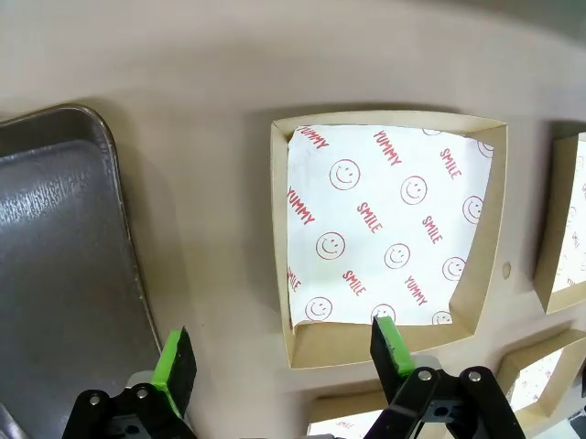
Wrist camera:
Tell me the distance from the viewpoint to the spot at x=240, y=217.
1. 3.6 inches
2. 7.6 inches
2
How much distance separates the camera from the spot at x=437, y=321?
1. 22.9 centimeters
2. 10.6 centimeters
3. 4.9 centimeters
1
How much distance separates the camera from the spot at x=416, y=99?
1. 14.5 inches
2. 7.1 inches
2
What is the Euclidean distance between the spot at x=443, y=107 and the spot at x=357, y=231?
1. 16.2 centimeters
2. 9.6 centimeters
2
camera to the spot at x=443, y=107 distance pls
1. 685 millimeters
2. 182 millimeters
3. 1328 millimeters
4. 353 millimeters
2
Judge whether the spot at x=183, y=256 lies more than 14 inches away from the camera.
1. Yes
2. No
2
